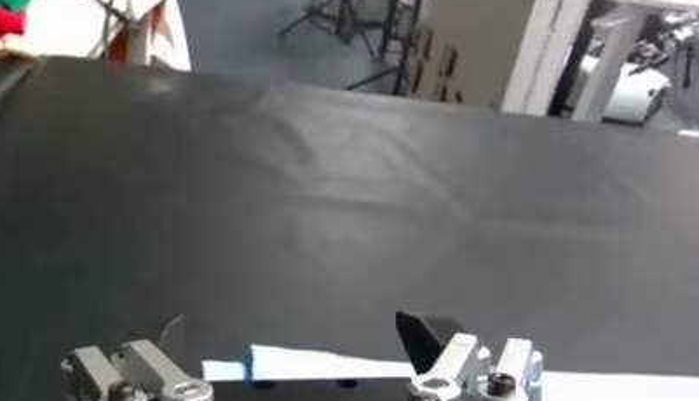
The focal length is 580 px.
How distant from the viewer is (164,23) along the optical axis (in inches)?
42.13

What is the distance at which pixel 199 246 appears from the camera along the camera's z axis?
0.334 m

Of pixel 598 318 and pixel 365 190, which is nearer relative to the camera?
pixel 598 318

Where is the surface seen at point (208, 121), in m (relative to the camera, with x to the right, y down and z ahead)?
(-0.119, -0.066, 0.467)

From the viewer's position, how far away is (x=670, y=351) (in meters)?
0.344

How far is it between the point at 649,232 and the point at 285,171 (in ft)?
0.889

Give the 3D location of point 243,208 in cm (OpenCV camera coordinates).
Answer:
(-7.1, 0.5, 37.5)

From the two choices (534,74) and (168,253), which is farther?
(534,74)

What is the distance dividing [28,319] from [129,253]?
0.068m

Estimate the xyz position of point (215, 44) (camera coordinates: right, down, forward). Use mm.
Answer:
(-723, -837, 2991)

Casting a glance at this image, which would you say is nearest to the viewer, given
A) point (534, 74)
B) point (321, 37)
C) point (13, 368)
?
point (13, 368)

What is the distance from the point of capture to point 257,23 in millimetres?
3410

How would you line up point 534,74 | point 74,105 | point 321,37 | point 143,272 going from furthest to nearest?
point 321,37
point 534,74
point 74,105
point 143,272

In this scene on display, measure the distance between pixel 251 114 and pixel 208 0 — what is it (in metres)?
3.513

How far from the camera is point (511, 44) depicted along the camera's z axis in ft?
4.406

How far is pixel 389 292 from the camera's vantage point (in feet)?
1.102

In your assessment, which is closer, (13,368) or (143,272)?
(13,368)

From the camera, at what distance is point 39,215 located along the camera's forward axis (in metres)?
0.326

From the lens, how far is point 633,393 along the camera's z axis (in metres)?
0.303

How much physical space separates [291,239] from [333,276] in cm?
3.9

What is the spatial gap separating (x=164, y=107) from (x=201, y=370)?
0.917 feet

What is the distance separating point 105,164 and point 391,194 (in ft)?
0.677

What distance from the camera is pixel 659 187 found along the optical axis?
1.704 ft
